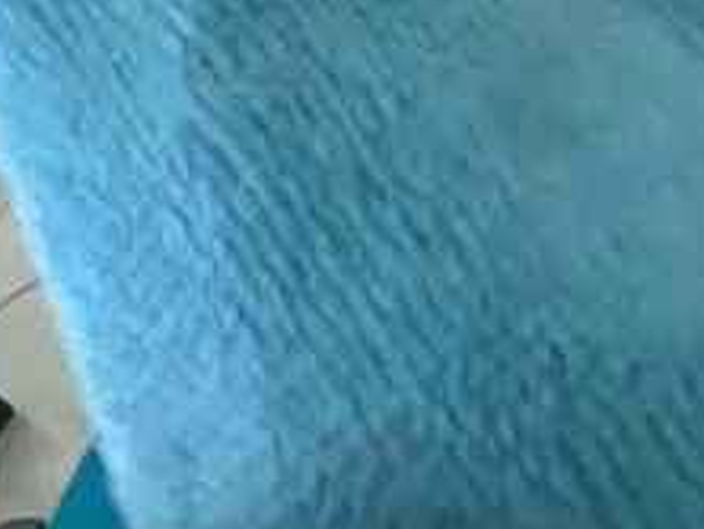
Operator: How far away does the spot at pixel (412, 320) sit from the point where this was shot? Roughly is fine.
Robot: It's roughly 8 centimetres from the lens.
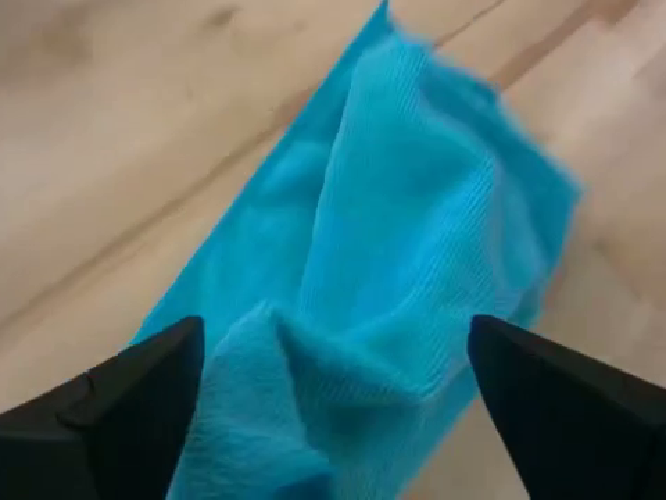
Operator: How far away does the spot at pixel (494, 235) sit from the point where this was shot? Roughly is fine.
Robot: It's roughly 16 centimetres from the lens.
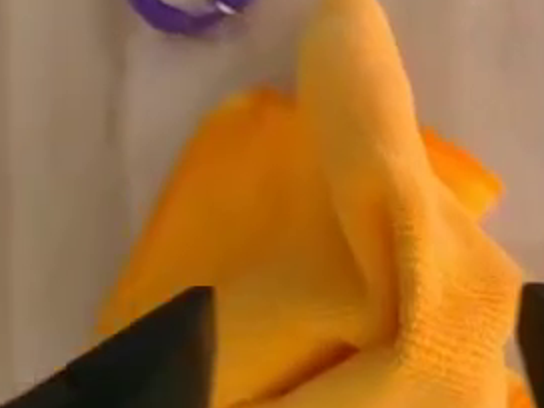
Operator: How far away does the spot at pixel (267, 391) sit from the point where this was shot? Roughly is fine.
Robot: It's roughly 16 centimetres from the lens.
